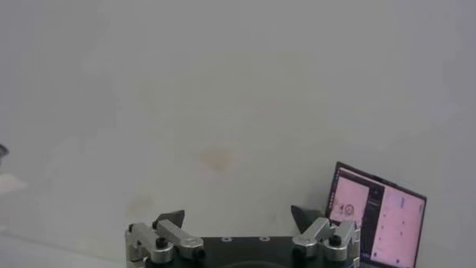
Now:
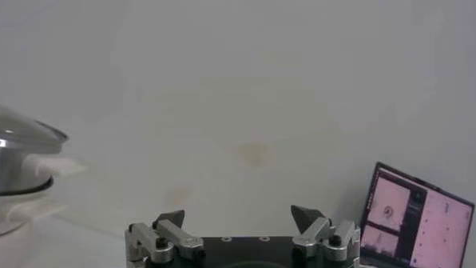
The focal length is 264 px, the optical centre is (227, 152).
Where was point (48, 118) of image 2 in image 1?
out of view
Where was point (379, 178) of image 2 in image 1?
[340, 178]
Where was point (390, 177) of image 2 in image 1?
[349, 176]
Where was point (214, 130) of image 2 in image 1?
[177, 136]
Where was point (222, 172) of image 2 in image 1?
[187, 178]
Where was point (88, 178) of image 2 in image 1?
[43, 190]
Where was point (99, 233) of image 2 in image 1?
[57, 248]
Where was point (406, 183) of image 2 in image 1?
[365, 181]
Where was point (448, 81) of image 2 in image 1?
[399, 83]
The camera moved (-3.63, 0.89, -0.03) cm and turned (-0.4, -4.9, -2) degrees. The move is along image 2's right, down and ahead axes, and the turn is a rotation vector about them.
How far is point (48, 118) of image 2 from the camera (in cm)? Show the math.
In image 1: out of view, so can't triangulate
Depth by eye ≈ 65.4 cm
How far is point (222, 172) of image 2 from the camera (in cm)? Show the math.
In image 1: (187, 178)
Lens distortion: small
Corrected for the turn = (187, 178) rotated by (0.4, 4.9, 2) degrees = (209, 175)
Shift in x = 209 - 222 = -13 px
Pixels from centre = 209 - 227 = -18 px
Depth = (focal length × move right - pixels from centre × move ahead) / shift = (264 × (-3.63) - (-18) × (-0.03)) / (-13) = (-958.32 - 0.54) / (-13) = -958.86 / (-13) = 73.8 cm
